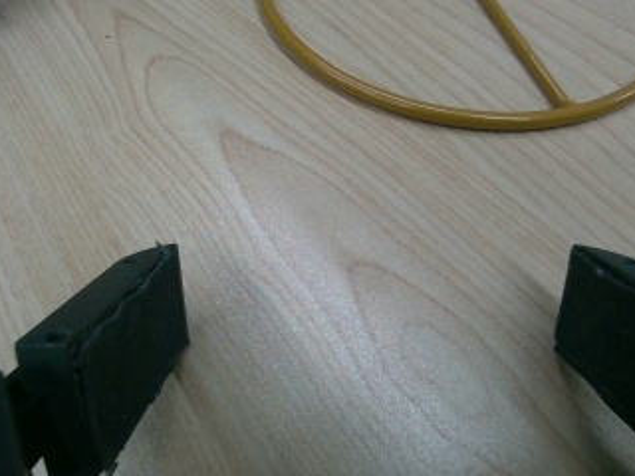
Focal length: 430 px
From the lens, pixel (393, 235) is about 11 cm away.
A straight line from pixel (262, 26) to pixel (169, 405) would be 13 cm long.
The distance between the lens and pixel (632, 435) is 9 cm.
